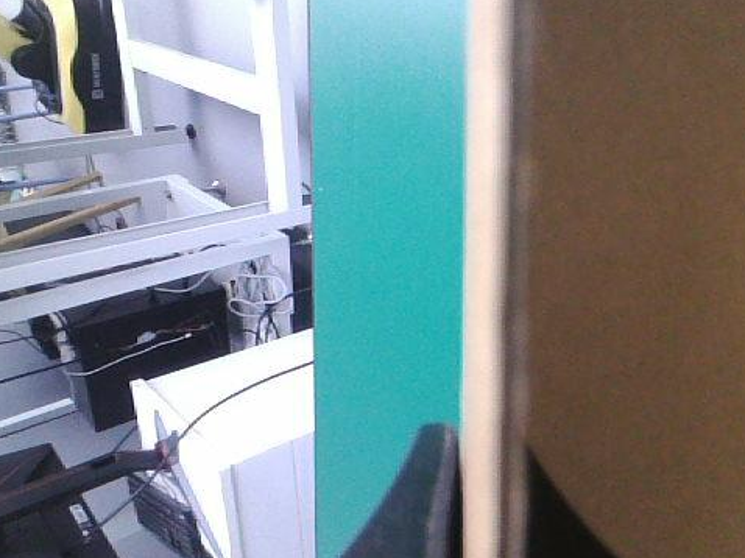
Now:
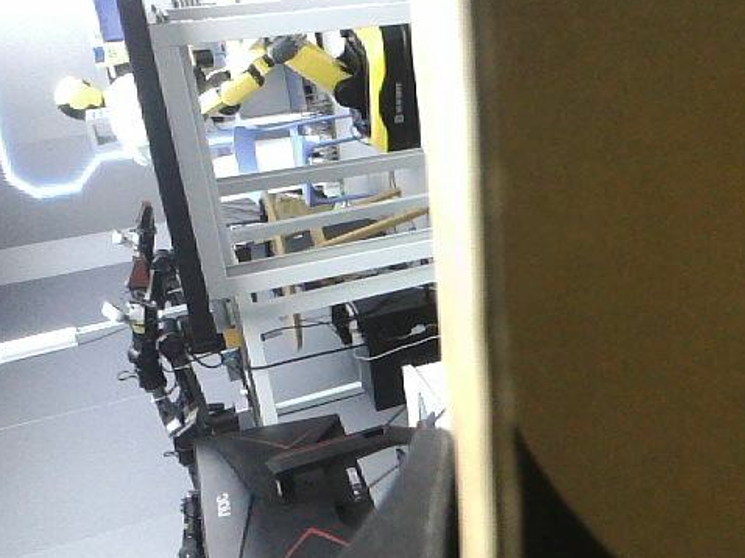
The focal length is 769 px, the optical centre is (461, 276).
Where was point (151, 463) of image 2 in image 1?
out of view
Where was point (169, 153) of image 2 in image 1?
out of view
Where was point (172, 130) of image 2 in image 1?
out of view
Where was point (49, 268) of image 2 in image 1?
out of view
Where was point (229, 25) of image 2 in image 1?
out of view
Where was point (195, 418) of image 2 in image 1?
out of view
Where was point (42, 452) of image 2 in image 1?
out of view
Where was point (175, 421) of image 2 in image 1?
out of view
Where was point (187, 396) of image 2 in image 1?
out of view
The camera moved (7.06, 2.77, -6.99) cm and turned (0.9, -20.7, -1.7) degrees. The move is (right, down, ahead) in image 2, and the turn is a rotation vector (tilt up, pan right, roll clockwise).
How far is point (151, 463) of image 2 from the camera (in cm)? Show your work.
Match in image 1: out of view, so can't triangulate
Depth by eye ≈ 276.9 cm
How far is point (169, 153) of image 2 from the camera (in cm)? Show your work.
Match in image 1: out of view, so can't triangulate
Depth by eye ≈ 112.9 cm
